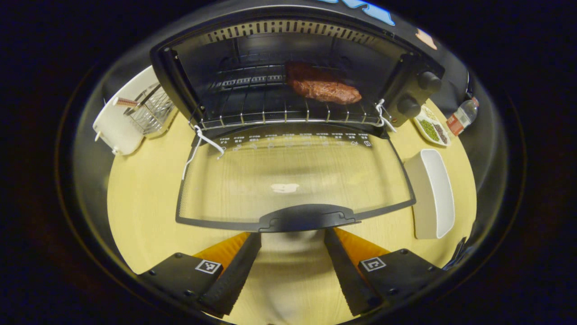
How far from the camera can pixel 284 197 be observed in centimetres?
17.3

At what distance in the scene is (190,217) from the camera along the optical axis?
0.497ft

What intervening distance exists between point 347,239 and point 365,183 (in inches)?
4.10

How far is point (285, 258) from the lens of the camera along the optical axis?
141 mm

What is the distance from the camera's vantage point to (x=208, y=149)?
0.657 ft

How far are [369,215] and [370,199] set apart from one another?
0.026m

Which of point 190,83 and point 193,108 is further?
point 193,108

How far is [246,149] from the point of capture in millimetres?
202

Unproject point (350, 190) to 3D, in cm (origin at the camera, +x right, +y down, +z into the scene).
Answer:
(8.1, 3.8, 17.7)

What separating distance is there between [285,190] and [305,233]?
6.6cm

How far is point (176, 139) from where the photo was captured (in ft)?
0.713

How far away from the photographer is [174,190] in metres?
0.173

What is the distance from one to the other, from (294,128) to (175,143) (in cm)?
23.0

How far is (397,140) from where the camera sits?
0.722 ft

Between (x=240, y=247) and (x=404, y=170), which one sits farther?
(x=404, y=170)

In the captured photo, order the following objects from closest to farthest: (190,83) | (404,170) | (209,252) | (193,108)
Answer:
(209,252) < (190,83) < (193,108) < (404,170)

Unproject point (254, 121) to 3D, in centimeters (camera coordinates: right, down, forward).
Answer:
(-4.5, -6.6, 17.8)
